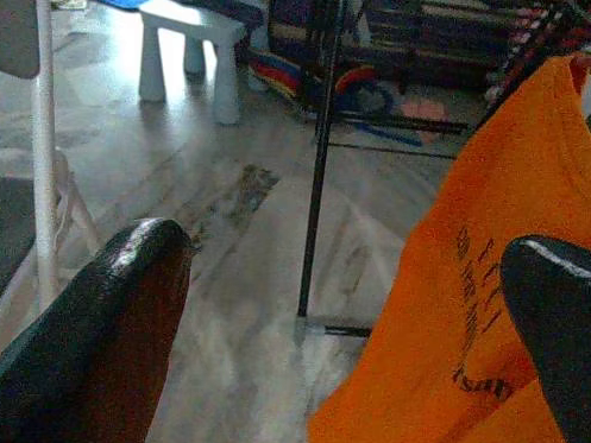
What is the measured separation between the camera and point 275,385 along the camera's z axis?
32.77 inches

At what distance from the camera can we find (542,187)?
245 mm

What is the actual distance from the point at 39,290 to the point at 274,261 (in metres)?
0.554

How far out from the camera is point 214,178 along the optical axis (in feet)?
3.854

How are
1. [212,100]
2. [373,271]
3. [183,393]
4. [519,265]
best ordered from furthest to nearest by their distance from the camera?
[212,100], [373,271], [183,393], [519,265]

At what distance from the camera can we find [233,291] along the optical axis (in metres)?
0.953

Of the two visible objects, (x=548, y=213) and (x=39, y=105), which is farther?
(x=39, y=105)

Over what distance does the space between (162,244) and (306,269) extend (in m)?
0.742

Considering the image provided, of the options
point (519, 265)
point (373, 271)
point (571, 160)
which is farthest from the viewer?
point (373, 271)

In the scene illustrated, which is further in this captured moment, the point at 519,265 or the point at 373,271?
the point at 373,271

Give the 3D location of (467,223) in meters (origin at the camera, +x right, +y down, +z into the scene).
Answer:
(0.123, 0.002, 0.337)

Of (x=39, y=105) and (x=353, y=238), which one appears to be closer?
(x=39, y=105)

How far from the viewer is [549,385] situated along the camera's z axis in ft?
0.272

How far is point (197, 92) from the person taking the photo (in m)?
1.432

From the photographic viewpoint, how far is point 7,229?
0.530 metres

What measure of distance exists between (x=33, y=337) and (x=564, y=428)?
0.273 feet

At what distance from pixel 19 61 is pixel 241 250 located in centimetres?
62.9

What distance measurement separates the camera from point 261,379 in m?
0.836

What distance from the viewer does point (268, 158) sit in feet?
4.105

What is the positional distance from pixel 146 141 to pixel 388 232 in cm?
64.9

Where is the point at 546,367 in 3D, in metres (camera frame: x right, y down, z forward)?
(0.045, 0.026, 0.084)

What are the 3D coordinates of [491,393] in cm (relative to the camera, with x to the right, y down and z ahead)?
(10.6, 9.3, 25.5)

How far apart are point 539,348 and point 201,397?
0.789m
